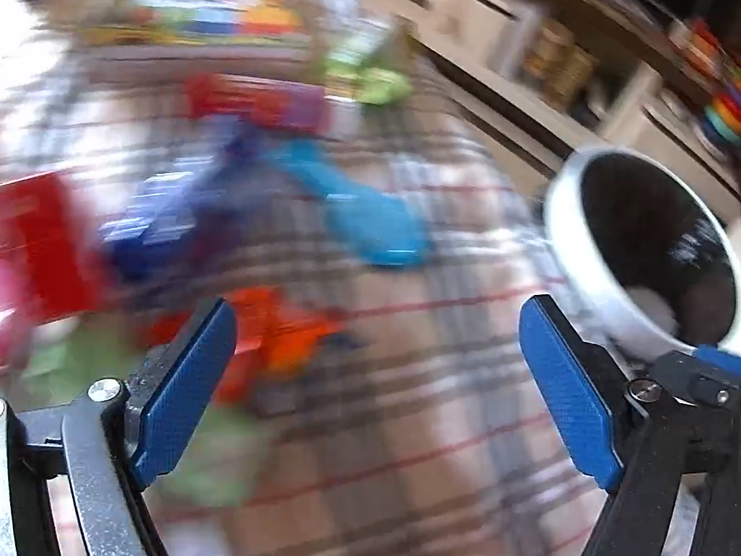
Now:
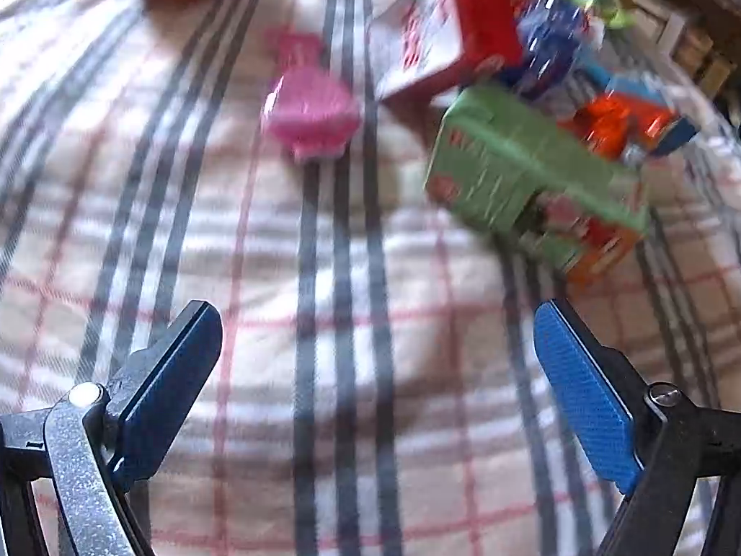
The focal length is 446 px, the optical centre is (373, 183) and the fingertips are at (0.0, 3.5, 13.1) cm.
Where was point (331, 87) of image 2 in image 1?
[1, 286]
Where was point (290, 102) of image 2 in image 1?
out of view
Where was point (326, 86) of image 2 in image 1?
out of view
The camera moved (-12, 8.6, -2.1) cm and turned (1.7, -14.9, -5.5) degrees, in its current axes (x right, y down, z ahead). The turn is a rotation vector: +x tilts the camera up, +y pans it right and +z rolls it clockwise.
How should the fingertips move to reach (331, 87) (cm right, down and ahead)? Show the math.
Match in image 1: (1, 286)
Lens distortion: too large to triangulate
Depth ≈ 20.9 cm
Right of the camera = (x - centre x) · depth / focal length = (331 - 373) · 20.9 / 446 = -2.0 cm
Down from the camera = (y - centre y) · depth / focal length = (87 - 183) · 20.9 / 446 = -4.5 cm
Offset = (right, down, depth) - fingertips = (-2.0, -4.5, 20.9) - (0.0, 3.5, 13.1) = (-2.0, -8.0, 7.8) cm
Between the fingers? no
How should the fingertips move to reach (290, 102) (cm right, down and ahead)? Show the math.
Match in image 1: out of view, so can't triangulate
Depth ≈ 19.6 cm
Right of the camera = (x - centre x) · depth / focal length = (290 - 373) · 19.6 / 446 = -3.6 cm
Down from the camera = (y - centre y) · depth / focal length = (102 - 183) · 19.6 / 446 = -3.6 cm
Offset = (right, down, depth) - fingertips = (-3.6, -3.6, 19.6) - (0.0, 3.5, 13.1) = (-3.6, -7.1, 6.5) cm
Between the fingers? no
